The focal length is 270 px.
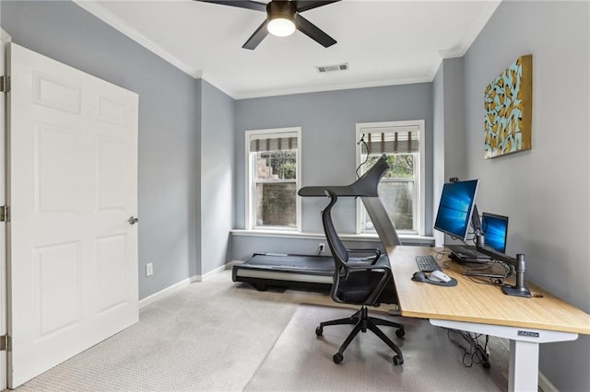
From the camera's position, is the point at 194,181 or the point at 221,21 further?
the point at 194,181

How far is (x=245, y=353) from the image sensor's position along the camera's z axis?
2.01m

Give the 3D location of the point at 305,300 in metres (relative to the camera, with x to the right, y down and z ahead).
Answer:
(0.12, 1.17, 3.01)

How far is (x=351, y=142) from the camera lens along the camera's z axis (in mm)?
3945

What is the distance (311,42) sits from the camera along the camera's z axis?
2.81m

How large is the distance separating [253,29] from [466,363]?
3270 mm

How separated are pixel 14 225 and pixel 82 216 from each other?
407mm

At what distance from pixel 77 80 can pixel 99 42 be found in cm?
56

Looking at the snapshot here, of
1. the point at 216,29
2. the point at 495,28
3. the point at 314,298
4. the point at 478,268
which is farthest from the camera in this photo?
the point at 314,298

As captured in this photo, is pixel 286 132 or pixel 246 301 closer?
pixel 246 301

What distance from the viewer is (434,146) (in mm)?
3555

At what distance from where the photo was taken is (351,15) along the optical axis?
2.35 metres

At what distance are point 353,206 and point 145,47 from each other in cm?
314

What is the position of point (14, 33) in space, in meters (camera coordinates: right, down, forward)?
(-1.85, -1.07, 1.77)

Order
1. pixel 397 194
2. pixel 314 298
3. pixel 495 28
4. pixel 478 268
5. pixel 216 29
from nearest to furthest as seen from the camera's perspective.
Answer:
pixel 478 268
pixel 495 28
pixel 216 29
pixel 314 298
pixel 397 194

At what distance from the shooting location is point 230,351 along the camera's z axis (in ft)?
6.68

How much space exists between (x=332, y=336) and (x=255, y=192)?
2700 millimetres

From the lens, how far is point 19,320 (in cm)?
167

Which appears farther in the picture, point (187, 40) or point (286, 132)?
point (286, 132)

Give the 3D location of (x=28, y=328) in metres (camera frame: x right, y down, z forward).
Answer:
(-1.70, 0.84, 1.71)

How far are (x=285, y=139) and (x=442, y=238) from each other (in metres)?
2.57

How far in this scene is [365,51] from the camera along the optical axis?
2994 mm

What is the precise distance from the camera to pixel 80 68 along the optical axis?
85.8 inches
